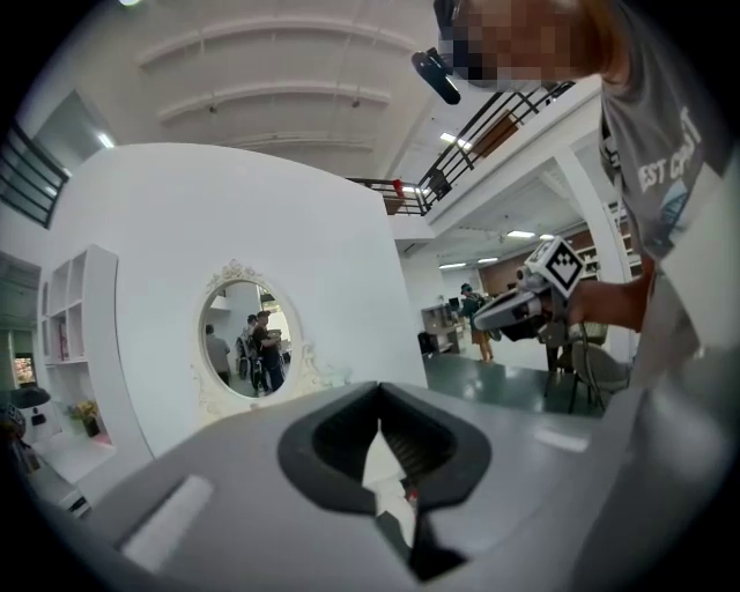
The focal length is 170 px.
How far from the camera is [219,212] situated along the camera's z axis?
0.747 metres

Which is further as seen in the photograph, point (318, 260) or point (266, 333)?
point (318, 260)

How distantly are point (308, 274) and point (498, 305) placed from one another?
33.13 inches

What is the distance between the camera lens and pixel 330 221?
0.976 metres

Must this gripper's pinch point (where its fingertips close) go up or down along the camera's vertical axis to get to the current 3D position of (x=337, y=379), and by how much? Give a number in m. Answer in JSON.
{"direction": "down", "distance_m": 0.314}

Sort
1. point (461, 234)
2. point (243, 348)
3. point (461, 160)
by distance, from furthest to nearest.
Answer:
point (461, 234) → point (461, 160) → point (243, 348)

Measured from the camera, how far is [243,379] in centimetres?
69.1

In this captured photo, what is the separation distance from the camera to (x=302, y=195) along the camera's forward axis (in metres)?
0.942

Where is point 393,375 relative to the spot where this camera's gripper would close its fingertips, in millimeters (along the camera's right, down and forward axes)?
(111, 405, 834)

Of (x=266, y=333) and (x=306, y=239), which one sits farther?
(x=306, y=239)

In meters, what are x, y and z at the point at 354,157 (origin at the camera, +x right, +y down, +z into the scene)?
(-0.574, -4.259, 4.547)

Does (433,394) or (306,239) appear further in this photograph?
(306,239)

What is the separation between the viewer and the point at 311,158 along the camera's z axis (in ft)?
14.049

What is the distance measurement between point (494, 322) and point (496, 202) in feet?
10.714

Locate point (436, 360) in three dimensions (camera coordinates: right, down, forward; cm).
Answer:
(140.5, 143.7, 360.6)

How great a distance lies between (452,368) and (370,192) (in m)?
3.095

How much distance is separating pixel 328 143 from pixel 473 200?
13.918ft

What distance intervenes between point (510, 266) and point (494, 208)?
3.392 meters

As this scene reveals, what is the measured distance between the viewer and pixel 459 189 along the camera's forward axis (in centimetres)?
246.5

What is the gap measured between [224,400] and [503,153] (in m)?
3.472

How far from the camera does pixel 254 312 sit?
757mm

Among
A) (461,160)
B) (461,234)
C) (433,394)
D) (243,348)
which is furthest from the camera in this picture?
(461,234)

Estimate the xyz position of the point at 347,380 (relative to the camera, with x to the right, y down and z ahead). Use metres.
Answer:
(-0.133, 0.445, 0.847)

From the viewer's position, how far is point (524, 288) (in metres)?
0.240

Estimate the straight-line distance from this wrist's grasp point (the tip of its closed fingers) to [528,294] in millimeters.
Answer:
270

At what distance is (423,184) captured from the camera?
3639mm

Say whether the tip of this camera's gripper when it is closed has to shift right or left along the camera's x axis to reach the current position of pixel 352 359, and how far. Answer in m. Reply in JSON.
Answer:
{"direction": "left", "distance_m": 0.118}
